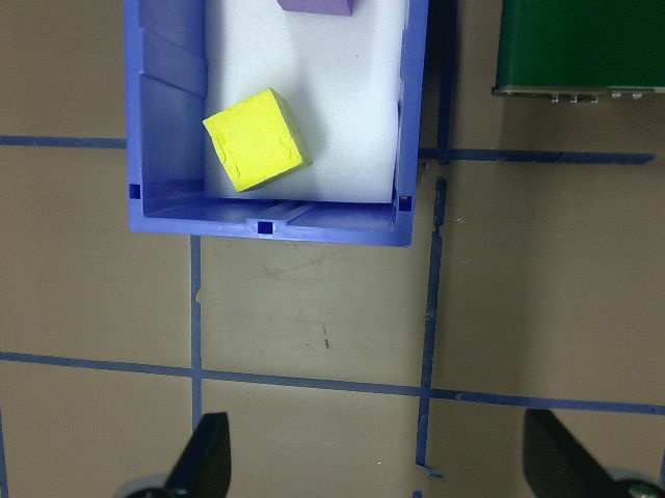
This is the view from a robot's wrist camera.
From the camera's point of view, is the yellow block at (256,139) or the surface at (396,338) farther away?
the surface at (396,338)
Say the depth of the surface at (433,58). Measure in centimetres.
roughly 42.5 cm
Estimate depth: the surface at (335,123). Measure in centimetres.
roughly 41.5 cm
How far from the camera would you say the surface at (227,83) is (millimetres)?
roughly 420 mm
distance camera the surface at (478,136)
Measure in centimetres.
roughly 43.1 cm
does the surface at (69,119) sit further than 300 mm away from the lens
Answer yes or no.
yes
